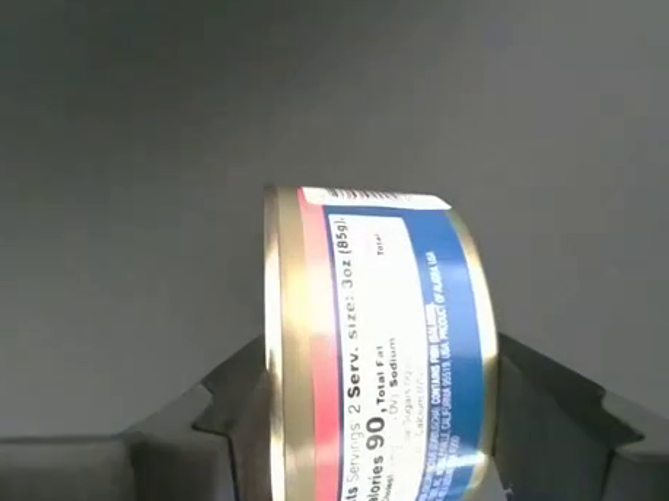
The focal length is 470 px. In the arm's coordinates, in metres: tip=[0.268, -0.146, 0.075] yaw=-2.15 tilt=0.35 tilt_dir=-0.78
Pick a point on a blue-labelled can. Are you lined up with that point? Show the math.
Blue-labelled can: pixel (373, 357)
Spot straight below the gripper: (390, 345)
Error right in the picture: about -0.008 m
Error up in the picture: about 0.003 m
Picture right, in the arm's axes = (cos(yaw), sin(yaw)) = (cos(-2.15), sin(-2.15)) = (-0.547, -0.837)
Picture up, in the arm's axes = (-sin(yaw), cos(yaw)) = (0.837, -0.547)
Move = error right * picture right + error up * picture up = -0.008 * (-0.547, -0.837) + 0.003 * (0.837, -0.547) = (0.007, 0.005) m
Goal = tip + move = (0.268, -0.146) + (0.007, 0.005) = (0.275, -0.141) m
Distance to move = sqrt(0.007^2 + 0.005^2) = 0.009 m
Lined up (within 0.02 m)? 0.009 < 0.02, so yes
